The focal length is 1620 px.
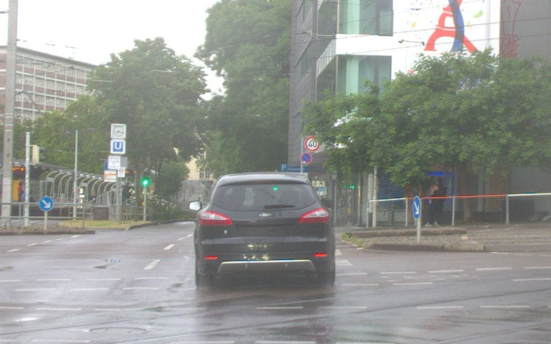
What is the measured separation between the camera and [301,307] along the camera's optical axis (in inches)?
692

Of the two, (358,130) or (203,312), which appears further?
(358,130)

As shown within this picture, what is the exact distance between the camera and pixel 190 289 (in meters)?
19.6

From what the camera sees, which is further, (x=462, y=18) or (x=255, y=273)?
(x=462, y=18)

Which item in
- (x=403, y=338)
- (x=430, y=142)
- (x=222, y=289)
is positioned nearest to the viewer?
(x=403, y=338)

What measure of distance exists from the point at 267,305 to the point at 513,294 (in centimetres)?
313

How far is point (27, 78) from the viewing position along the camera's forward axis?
54.6 meters

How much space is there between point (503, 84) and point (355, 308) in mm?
36226

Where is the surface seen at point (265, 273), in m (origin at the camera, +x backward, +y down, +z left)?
(-20.43, 1.27, 0.12)

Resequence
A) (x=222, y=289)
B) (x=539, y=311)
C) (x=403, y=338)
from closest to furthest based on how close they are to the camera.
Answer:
1. (x=403, y=338)
2. (x=539, y=311)
3. (x=222, y=289)

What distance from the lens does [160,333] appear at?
14970 millimetres

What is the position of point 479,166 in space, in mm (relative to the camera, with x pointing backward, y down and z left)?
(-55970, -196, -7084)

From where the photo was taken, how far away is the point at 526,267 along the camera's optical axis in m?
23.1

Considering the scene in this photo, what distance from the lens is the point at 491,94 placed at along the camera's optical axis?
5339cm

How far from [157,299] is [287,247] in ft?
5.84

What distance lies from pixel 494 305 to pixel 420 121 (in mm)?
36706

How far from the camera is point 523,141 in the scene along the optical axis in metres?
53.0

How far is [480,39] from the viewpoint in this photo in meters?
60.7

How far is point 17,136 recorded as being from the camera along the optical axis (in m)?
54.7

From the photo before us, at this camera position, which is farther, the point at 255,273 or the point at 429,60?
the point at 429,60

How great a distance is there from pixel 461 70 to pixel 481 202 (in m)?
5.14

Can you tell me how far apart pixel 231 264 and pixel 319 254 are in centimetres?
107

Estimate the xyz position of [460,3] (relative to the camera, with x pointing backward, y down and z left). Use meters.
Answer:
(-60.73, -6.31, -6.96)
